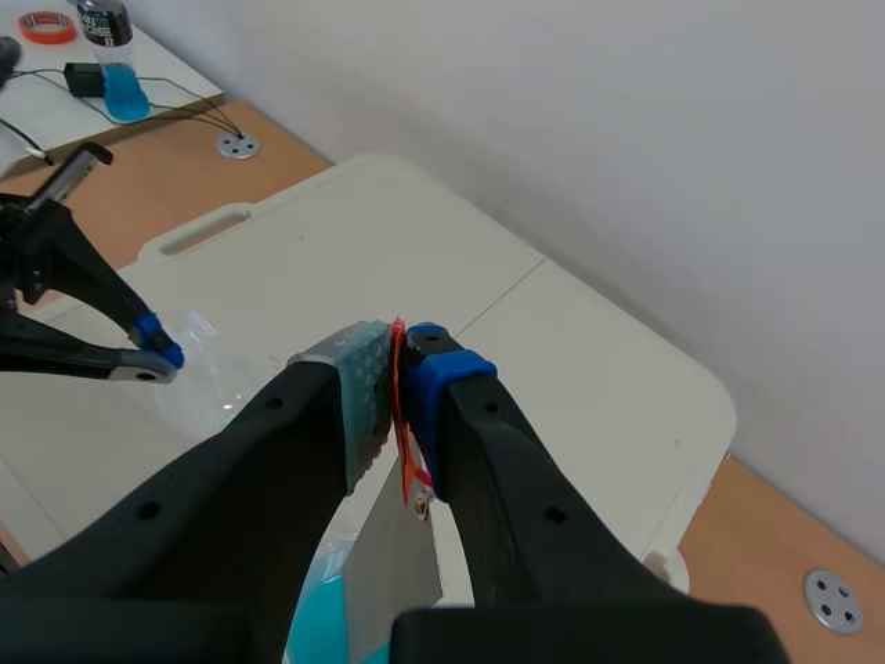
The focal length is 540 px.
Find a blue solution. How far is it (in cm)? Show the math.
Pixel: (127, 104)
Endpoints: (124, 64), (127, 121)
Size in the image = sqrt((127 - 124)^2 + (121 - 64)^2) = 57 px
True size: about 9.2 cm
Depth = focal length * true size / size in the image = 540 * 9.2 / 57 = 87.2 cm
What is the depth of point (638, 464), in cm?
50.2
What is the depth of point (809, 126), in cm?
52.5
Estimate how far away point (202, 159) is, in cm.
94.3
